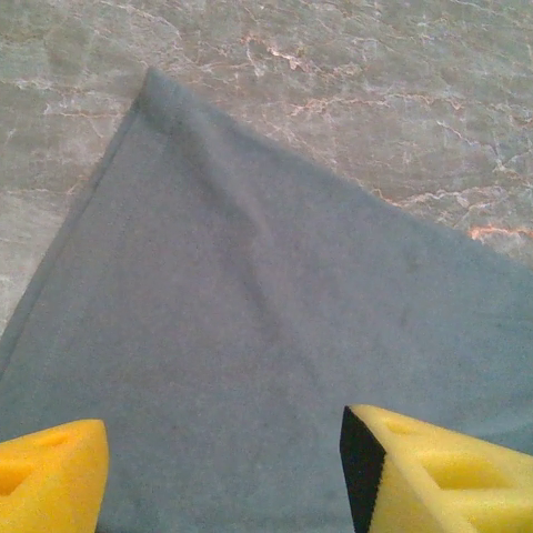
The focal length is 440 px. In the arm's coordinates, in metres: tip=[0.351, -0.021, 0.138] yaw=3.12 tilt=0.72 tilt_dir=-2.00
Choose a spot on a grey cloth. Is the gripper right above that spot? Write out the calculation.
Grey cloth: at (224, 294)
Going straight down, the gripper lands at: (142, 388)
Error right in the image ≈ 0.043 m
Error up in the image ≈ 0.047 m
Image right, in the arm's axes = (cos(yaw), sin(yaw)) = (cos(3.12), sin(3.12)) = (-1.000, 0.022)
Image up, in the arm's axes = (-sin(yaw), cos(yaw)) = (-0.022, -1.000)
Move = error right × image right + error up × image up = 0.043 × (-1.000, 0.022) + 0.047 × (-0.022, -1.000) = (-0.044, -0.046) m
Target = tip + move = (0.351, -0.021) + (-0.044, -0.046) = (0.307, -0.067) m
Length of the move = √((-0.044)² + (-0.046)²) = 0.064 m
Lined up (within 0.02 m)? 0.064 ≥ 0.02, so no
